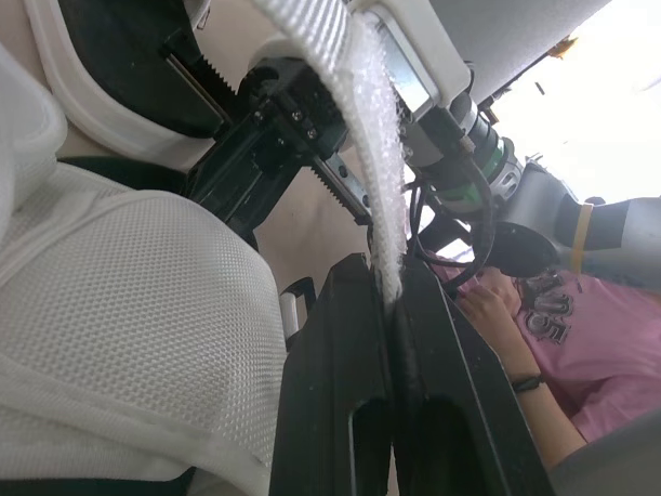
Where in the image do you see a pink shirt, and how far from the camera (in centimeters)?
[552,328], 83.7 centimeters

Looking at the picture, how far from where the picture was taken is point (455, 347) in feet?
0.20

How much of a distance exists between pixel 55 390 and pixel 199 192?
95 mm

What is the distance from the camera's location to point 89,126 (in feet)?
0.62

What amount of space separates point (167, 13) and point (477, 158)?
0.21 meters

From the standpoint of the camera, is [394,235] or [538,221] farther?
[538,221]

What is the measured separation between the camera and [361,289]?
70 millimetres

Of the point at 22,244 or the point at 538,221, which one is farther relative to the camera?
the point at 538,221

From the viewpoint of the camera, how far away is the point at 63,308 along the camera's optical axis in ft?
0.30

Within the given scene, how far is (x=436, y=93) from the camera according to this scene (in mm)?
159

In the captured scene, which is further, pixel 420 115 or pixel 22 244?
pixel 420 115

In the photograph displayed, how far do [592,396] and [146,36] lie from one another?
2.968ft

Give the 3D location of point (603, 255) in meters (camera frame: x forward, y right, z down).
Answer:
(0.290, 0.190, 0.005)

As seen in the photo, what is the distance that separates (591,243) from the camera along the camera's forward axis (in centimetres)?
29.2

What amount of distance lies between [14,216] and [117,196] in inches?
1.00

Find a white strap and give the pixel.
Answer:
(356, 79)

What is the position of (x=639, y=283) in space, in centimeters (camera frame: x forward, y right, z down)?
(29.0, 21.6, 2.5)

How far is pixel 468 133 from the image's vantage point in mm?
282

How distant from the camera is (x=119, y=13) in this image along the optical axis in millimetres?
208
